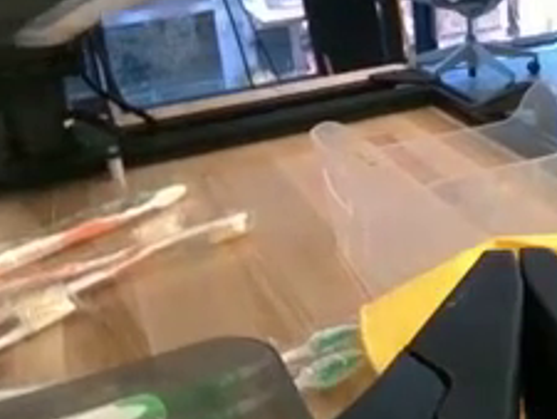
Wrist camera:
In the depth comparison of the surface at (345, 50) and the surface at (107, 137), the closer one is the surface at (107, 137).
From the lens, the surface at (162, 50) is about 3.53 m away.
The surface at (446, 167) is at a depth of 0.65 m.
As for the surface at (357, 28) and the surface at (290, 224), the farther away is the surface at (357, 28).
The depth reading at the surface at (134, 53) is 3.50 m.
